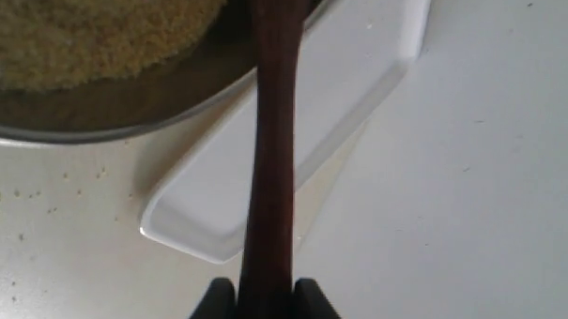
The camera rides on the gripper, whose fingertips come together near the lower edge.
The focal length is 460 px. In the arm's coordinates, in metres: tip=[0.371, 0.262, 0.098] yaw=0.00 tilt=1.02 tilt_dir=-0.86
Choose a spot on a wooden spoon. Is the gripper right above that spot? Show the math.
Wooden spoon: pixel (279, 5)
Where the gripper would land: (28, 87)
Offset right in the picture ≈ 0.042 m
Offset up in the picture ≈ 0.050 m
Picture right, in the arm's axes = (cos(yaw), sin(yaw)) = (cos(0.00), sin(0.00)) = (1.000, 0.000)
Picture up, in the arm's axes = (-sin(yaw), cos(yaw)) = (0.000, 1.000)
Move = offset right · picture right + offset up · picture up = 0.042 · (1.000, 0.000) + 0.050 · (0.000, 1.000) = (0.042, 0.050) m
New position = tip + move = (0.371, 0.262) + (0.042, 0.050) = (0.413, 0.312) m
Distance to move = √(0.042² + 0.050²) = 0.065 m
Lined up (within 0.02 m)? 0.065 ≥ 0.02, so no
